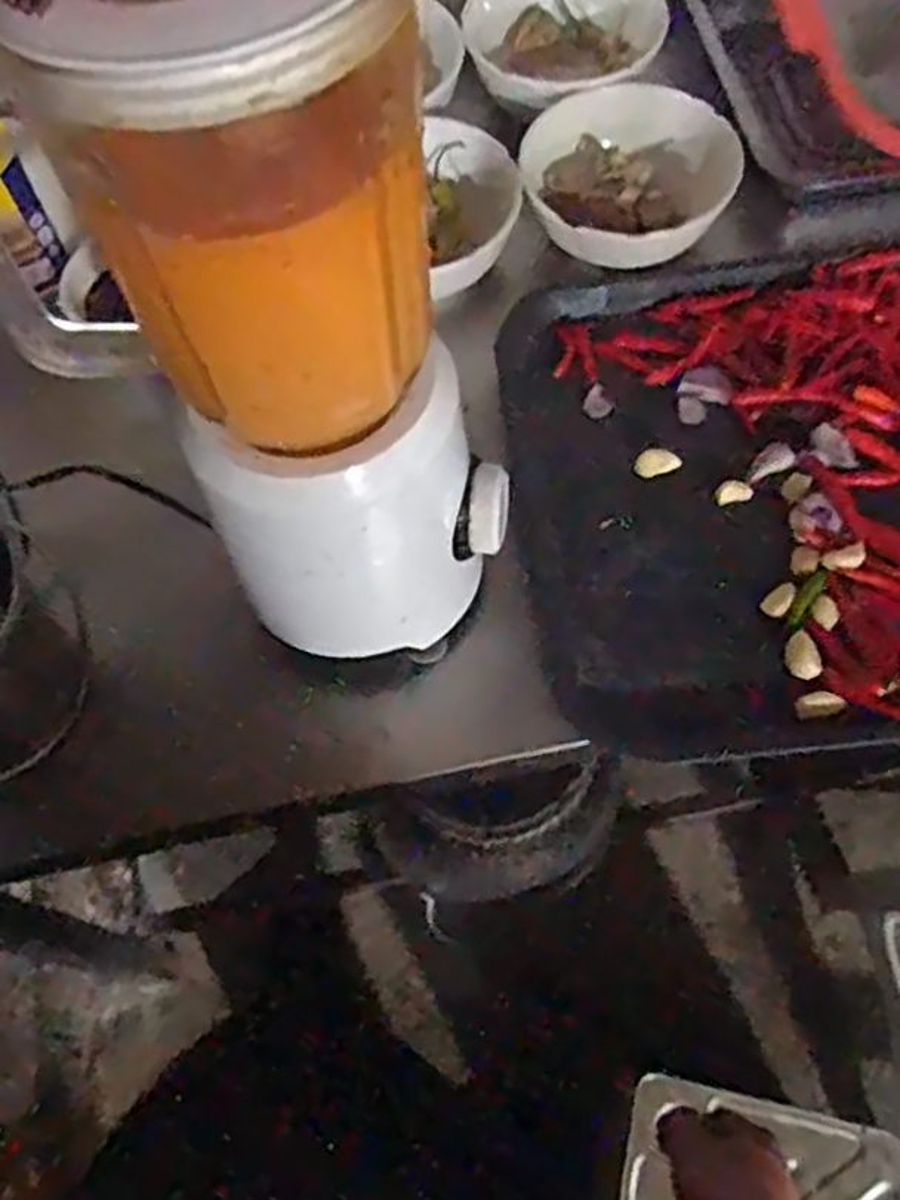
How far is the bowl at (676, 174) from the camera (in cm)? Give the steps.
Endpoints: (518, 170), (744, 170)
Actual size ≈ 16.3 cm
Size in pixels = 744 − 518 = 226 px
Focal length ≈ 940 px
Distance = focal length × actual size / size in pixels = 940 × 16.3 / 226 = 67.8 cm
